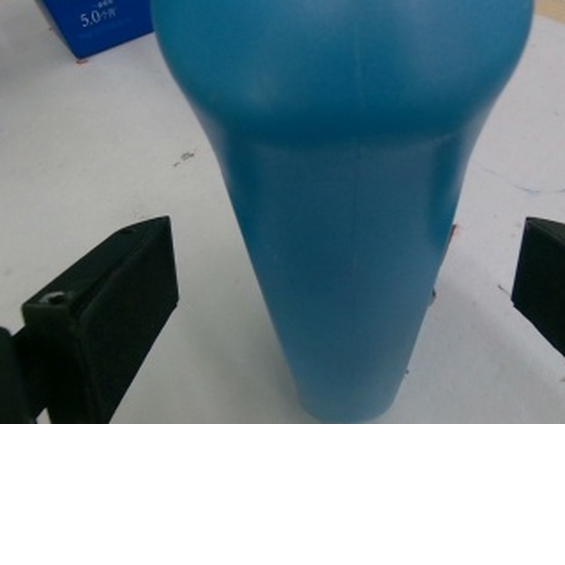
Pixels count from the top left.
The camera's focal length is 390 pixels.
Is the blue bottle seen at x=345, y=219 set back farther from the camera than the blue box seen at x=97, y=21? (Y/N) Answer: N
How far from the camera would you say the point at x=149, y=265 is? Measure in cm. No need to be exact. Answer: It's 8 cm away.
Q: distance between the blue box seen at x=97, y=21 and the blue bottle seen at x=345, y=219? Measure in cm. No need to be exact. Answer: My estimate is 39 cm.
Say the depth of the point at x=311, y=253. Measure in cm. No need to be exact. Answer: Somewhere near 6 cm.
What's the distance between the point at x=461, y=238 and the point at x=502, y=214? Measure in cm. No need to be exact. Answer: They're about 3 cm apart.
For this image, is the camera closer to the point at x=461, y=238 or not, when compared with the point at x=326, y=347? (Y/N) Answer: N
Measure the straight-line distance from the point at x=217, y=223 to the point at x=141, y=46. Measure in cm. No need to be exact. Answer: Looks like 24 cm.
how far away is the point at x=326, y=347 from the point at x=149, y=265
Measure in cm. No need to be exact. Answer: Best guess: 5 cm.
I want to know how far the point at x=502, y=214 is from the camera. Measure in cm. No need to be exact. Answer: Depth: 21 cm.
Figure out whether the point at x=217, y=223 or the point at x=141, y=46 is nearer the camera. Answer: The closer one is the point at x=217, y=223.
